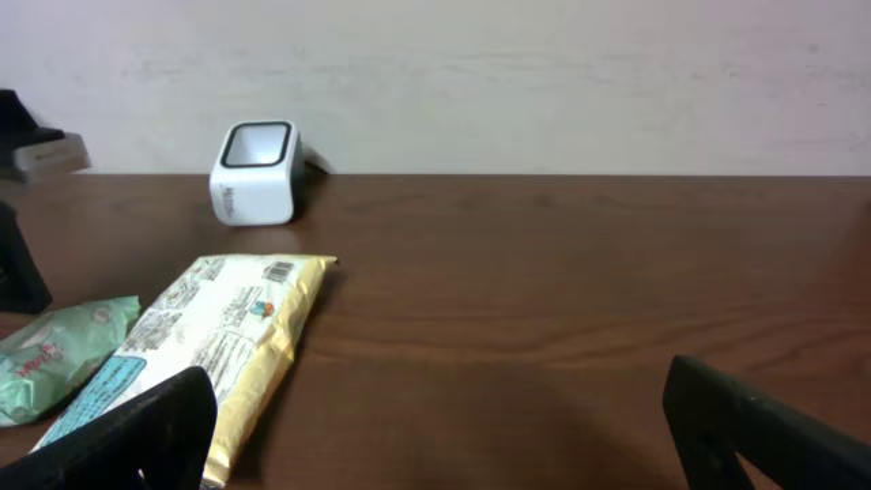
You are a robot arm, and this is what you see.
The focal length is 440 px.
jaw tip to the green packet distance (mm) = 315
